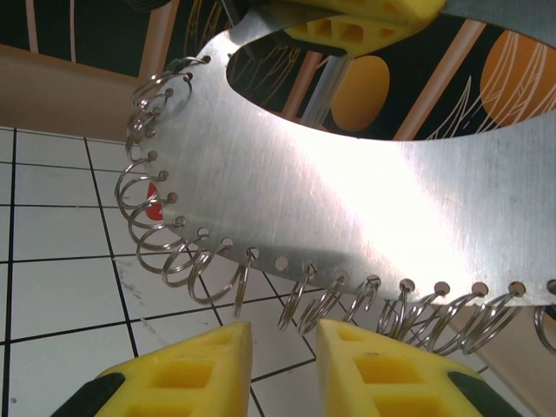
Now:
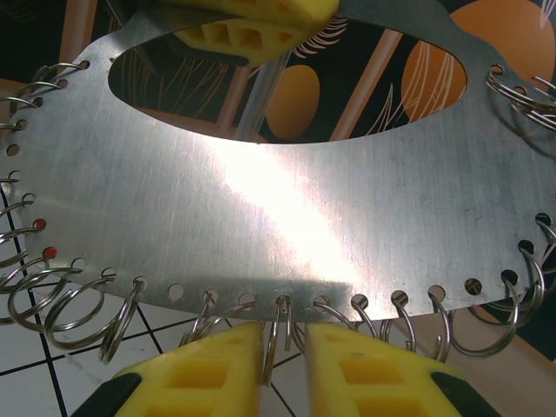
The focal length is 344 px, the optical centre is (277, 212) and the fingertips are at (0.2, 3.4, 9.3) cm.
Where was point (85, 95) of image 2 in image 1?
[207, 88]
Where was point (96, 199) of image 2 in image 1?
[217, 180]
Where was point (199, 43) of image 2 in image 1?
[301, 35]
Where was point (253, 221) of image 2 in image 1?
[350, 209]
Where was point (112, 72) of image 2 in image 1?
[228, 67]
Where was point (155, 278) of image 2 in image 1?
[265, 250]
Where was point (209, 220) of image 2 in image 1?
[312, 205]
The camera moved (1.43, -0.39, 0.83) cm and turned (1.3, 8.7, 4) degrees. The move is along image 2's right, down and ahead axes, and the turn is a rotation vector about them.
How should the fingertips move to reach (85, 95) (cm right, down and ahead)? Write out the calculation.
In image 1: (207, 88)
Lens distortion: small
Corrected for the turn = (207, 88) rotated by (-1.3, -8.7, -4) degrees = (143, 99)
Disparity in x = 143 − 85 = 58 px
Pixels from centre = 143 − 277 = -134 px
Depth = (focal length × move right − pixels from centre × move ahead) / disparity = (344 × 1.43 − (-134) × 0.83) / 58 = (491.92 − (-111.22)) / 58 = 603.14 / 58 = 10.4 cm
Right of the camera = (x − centre x) × depth / focal length = (85 − 277) × 10.4 / 344 = -5.8 cm
Down from the camera = (y − centre y) × depth / focal length = (95 − 212) × 10.4 / 344 = -3.5 cm
Offset = (right, down, depth) − fingertips = (-5.8, -3.5, 10.4) − (0.2, 3.4, 9.3) = (-6.0, -6.9, 1.1) cm
Between the fingers? no
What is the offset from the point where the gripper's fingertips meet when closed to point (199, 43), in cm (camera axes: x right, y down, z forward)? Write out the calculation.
In image 1: (301, 35)
Lens distortion: small
Corrected for the turn = (301, 35) rotated by (-1.3, -8.7, -4) degrees = (237, 45)
Disparity in x = 237 − 199 = 38 px
Pixels from centre = 237 − 277 = -40 px
Depth = (focal length × move right − pixels from centre × move ahead) / disparity = (344 × 1.43 − (-40) × 0.83) / 38 = (491.92 − (-33.2)) / 38 = 525.12 / 38 = 13.8 cm
Right of the camera = (x − centre x) × depth / focal length = (199 − 277) × 13.8 / 344 = -3.1 cm
Down from the camera = (y − centre y) × depth / focal length = (43 − 212) × 13.8 / 344 = -6.8 cm
Offset = (right, down, depth) − fingertips = (-3.1, -6.8, 13.8) − (0.2, 3.4, 9.3) = (-3.3, -10.2, 4.5) cm
Between the fingers? no
